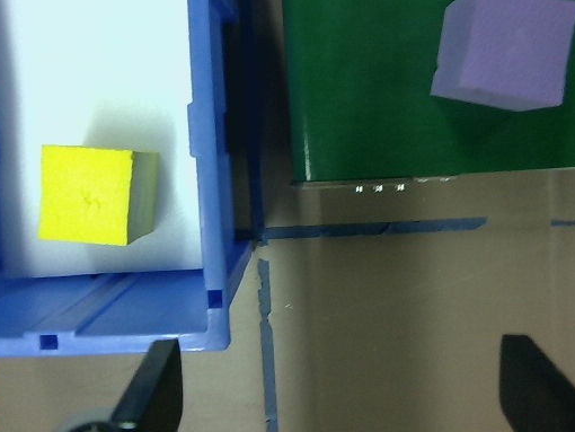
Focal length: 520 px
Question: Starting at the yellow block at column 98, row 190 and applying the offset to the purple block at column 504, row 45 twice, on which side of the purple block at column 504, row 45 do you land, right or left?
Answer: right

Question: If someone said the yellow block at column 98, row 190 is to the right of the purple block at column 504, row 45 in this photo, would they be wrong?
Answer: yes

